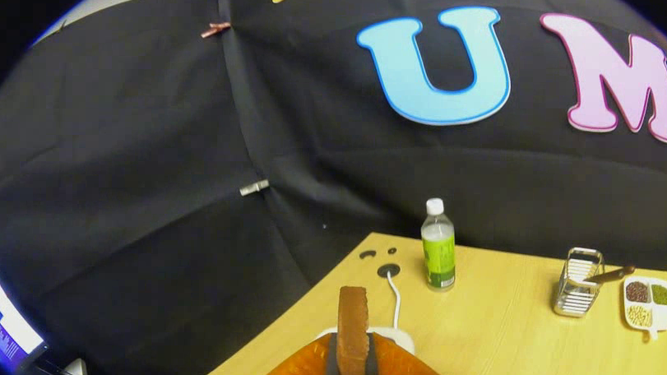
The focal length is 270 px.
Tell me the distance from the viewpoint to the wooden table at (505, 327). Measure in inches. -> 12.5 inches.
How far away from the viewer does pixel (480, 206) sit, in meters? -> 0.550 meters.
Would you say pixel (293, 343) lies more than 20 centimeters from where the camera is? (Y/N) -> Y.
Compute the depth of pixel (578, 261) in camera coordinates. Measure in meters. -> 0.336 meters.
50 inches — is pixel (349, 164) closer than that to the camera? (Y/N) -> Y.
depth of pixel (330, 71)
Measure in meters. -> 0.643 meters.
